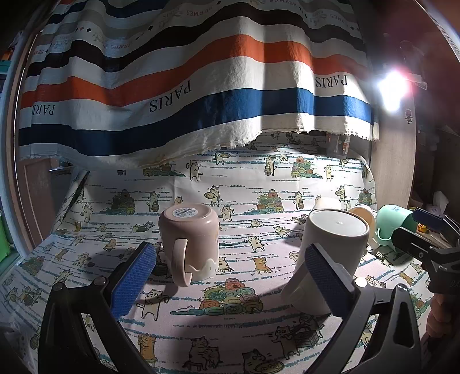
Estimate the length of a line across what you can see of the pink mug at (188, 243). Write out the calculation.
Actual span: about 7.3 cm
Endpoints: (163, 249), (218, 238)
Span in pixels = sqrt((218 - 163)^2 + (249 - 238)^2) = 56 px
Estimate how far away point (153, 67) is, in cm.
32.8
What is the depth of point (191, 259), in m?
0.211
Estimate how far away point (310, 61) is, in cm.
36.8
